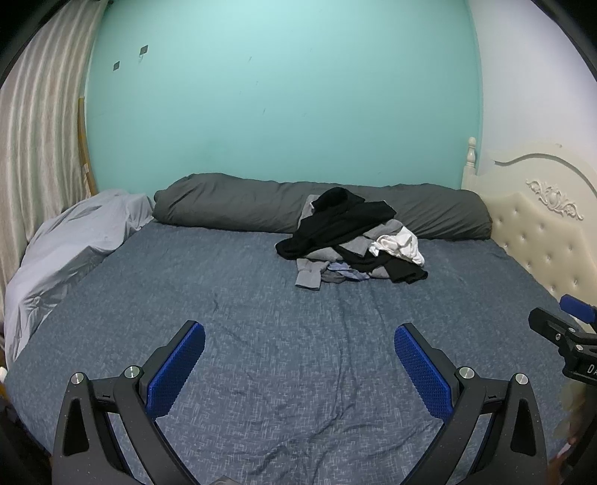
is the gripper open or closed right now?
The gripper is open.
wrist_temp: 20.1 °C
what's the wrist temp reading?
The wrist temperature reads 20.1 °C.
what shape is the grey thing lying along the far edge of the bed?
long, rounded cylinder
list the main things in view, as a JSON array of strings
["bed", "bed sheet", "pile of clothes", "long grey bolster", "headboard", "curtain", "wall", "gripper jaws"]
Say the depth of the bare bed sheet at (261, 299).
Approximately 64.2 cm.
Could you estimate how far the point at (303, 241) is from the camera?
Approximately 81.4 cm.
